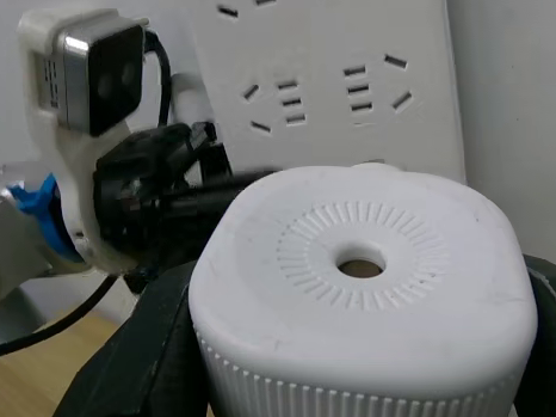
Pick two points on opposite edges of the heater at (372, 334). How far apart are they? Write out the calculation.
Physical span ≈ 4.9 cm
Endpoints: (196, 334), (535, 334)
Span in the image = 535 - 196 = 339 px
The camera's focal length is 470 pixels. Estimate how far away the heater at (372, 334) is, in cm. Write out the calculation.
Distance from the camera = focal length × physical span / span in the image = 470 × 4.9 / 339 = 6.8 cm
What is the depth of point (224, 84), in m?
0.17
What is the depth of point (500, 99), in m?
0.20
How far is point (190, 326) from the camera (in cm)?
7.5
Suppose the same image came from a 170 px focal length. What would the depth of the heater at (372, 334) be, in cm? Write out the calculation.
Distance from the camera = focal length × physical span / span in the image = 170 × 4.9 / 339 = 2.5 cm
